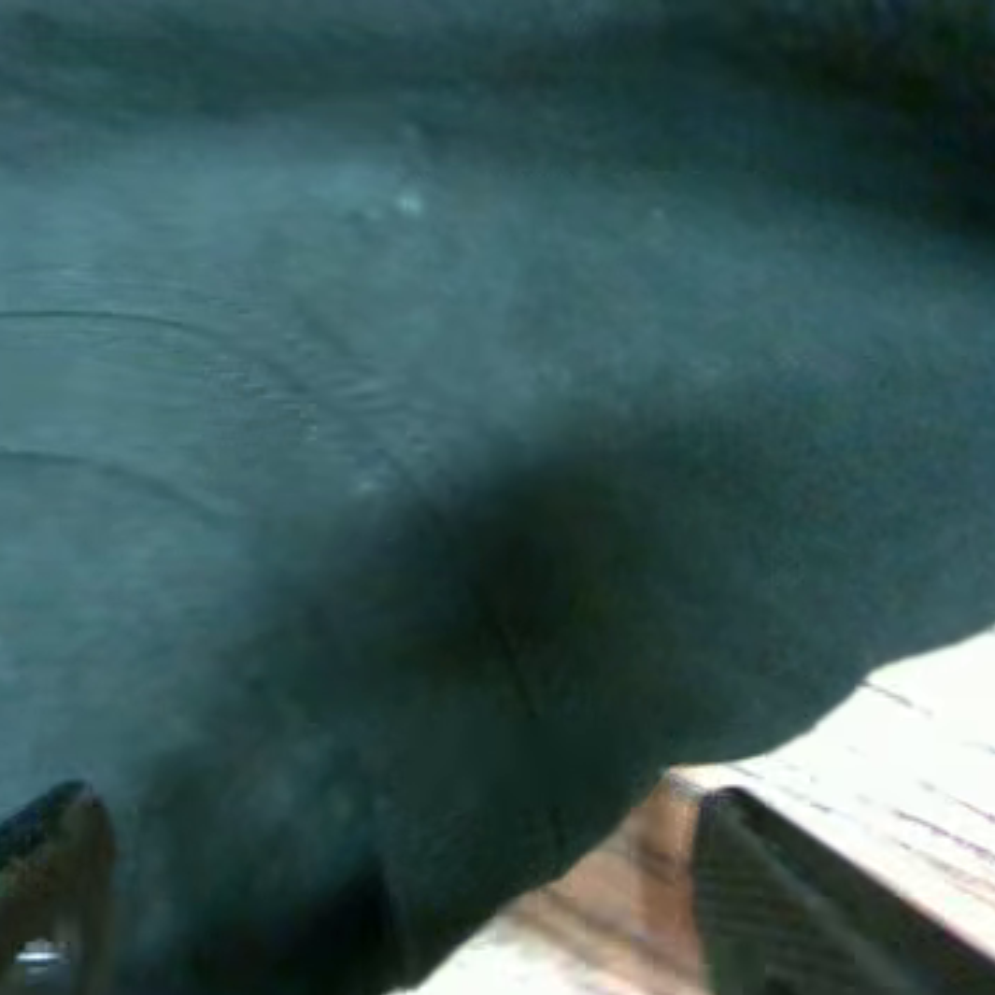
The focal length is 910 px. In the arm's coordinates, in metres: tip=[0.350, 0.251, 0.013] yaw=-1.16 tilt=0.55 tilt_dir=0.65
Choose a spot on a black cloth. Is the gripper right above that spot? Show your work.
Black cloth: at (309, 419)
Where the gripper would land: (423, 787)
Gap right in the image: about -0.017 m
Gap up in the image: about 0.049 m
Image right, in the arm's axes = (cos(yaw), sin(yaw)) = (cos(-1.16), sin(-1.16)) = (0.399, -0.917)
Image up, in the arm's axes = (-sin(yaw), cos(yaw)) = (0.917, 0.399)
Move = gap right * image right + gap up * image up = -0.017 * (0.399, -0.917) + 0.049 * (0.917, 0.399) = (0.038, 0.035) m
Goal = tip + move = (0.350, 0.251) + (0.038, 0.035) = (0.388, 0.286) m
Length of the move = sqrt(0.038^2 + 0.035^2) = 0.052 m
Lined up (within 0.02 m)? 0.052 >= 0.02, so no
